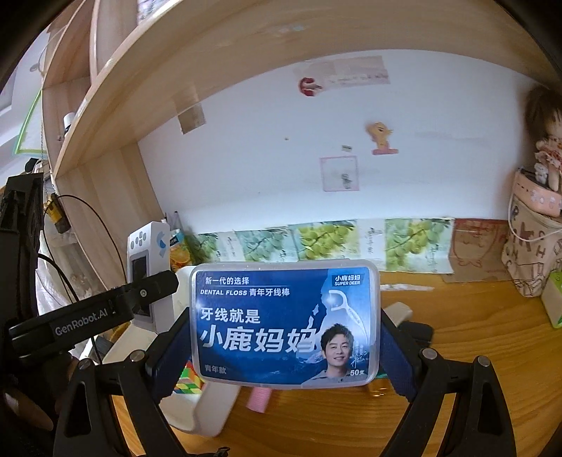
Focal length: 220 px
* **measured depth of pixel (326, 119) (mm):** 345
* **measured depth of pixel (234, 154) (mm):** 443
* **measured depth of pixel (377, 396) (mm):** 220
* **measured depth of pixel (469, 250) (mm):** 360
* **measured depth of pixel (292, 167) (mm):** 419
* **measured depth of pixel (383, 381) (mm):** 221
